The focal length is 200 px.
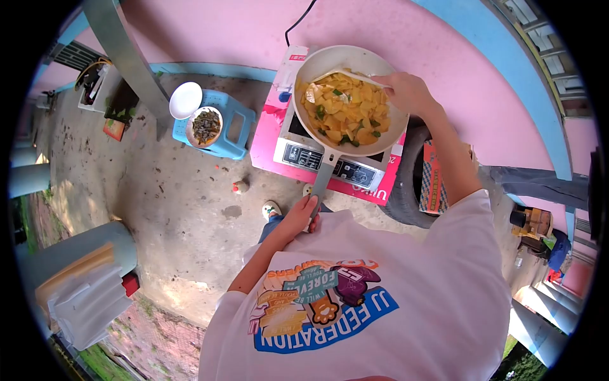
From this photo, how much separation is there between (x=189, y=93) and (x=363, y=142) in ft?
2.813

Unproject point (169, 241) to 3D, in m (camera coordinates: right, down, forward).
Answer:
(-1.263, 0.421, 1.450)

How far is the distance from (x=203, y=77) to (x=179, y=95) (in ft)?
2.243

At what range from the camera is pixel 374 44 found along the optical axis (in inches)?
24.02

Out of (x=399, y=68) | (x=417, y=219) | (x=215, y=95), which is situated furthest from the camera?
(x=417, y=219)

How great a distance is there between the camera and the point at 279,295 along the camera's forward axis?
262 mm

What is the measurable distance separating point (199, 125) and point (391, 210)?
4.078 feet

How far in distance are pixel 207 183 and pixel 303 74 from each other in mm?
1180

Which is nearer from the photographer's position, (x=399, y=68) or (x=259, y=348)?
(x=259, y=348)

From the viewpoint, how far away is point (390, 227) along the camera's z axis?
1479mm

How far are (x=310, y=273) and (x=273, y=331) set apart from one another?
118 mm

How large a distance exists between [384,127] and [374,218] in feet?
3.452

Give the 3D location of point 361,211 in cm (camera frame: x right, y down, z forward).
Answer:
(41.2, 11.9, 143.0)

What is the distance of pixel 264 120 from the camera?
0.640m

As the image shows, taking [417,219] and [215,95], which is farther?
[417,219]

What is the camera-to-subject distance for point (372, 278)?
0.810 ft

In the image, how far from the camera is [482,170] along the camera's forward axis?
158.8cm

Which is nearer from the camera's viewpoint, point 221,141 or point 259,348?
point 259,348

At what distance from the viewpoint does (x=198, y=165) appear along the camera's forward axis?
52.74 inches

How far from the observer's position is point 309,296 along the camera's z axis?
0.252 metres

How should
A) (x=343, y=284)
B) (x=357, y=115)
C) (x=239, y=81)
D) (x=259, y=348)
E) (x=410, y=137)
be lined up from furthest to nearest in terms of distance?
1. (x=239, y=81)
2. (x=410, y=137)
3. (x=357, y=115)
4. (x=343, y=284)
5. (x=259, y=348)

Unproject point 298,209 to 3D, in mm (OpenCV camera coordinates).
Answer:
(-18, 32, 450)

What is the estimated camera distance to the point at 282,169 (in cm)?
67.9
